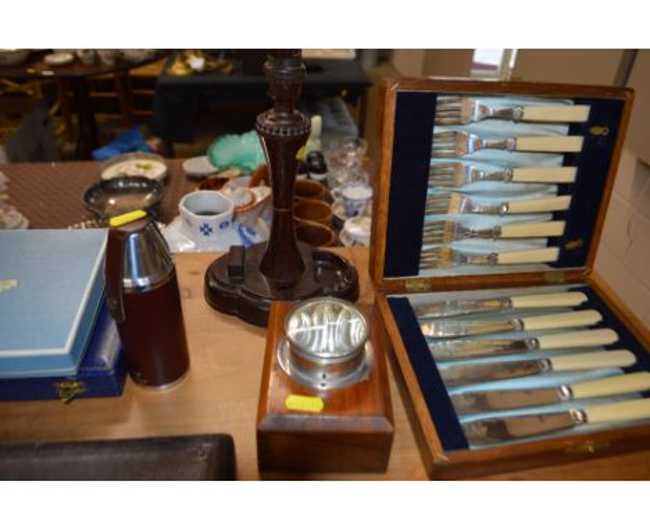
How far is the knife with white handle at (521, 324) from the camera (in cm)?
84.6
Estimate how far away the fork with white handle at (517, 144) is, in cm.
86.4
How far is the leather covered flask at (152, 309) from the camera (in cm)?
67.9
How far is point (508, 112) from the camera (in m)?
0.837
